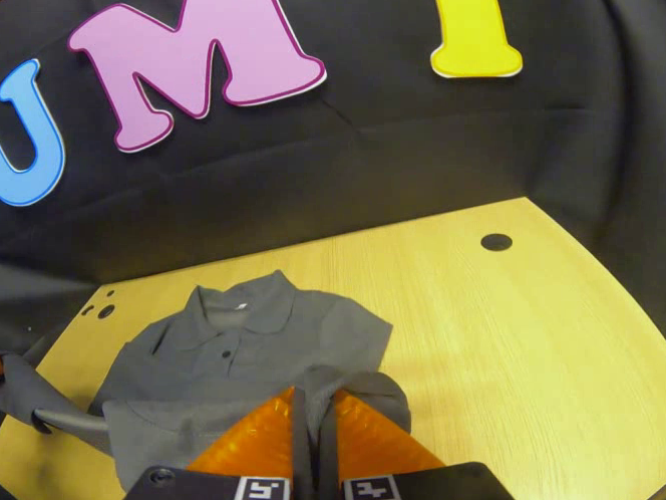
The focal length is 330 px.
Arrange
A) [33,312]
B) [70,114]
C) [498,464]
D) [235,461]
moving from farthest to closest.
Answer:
[33,312], [70,114], [498,464], [235,461]

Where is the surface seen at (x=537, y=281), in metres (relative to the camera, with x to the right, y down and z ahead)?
(0.285, 0.048, 0.379)

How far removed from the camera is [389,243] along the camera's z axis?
0.566 m

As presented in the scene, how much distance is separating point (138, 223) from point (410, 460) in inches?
24.99

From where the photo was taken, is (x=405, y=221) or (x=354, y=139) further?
(x=405, y=221)

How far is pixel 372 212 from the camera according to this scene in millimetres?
586

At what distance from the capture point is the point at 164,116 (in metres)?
0.397

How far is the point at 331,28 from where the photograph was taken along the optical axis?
33.3cm

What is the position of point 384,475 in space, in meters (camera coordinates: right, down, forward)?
(0.016, 0.070, 0.067)

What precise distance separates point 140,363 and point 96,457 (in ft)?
0.662

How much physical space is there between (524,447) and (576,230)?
0.551m

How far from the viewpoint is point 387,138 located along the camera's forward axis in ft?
1.539

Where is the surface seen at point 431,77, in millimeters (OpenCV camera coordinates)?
(150, -284, 392)

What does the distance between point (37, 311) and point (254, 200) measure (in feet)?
2.409

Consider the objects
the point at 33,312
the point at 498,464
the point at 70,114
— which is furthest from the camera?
the point at 33,312

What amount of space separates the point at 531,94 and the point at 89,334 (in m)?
1.019

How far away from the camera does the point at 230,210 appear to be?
0.552m

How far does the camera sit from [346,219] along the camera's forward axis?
594 mm

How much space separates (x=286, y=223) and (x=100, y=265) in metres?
0.470

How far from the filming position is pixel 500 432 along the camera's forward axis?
0.224 meters

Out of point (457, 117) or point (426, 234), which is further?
point (426, 234)

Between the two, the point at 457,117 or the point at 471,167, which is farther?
the point at 471,167

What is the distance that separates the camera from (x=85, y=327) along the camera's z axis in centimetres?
56.6
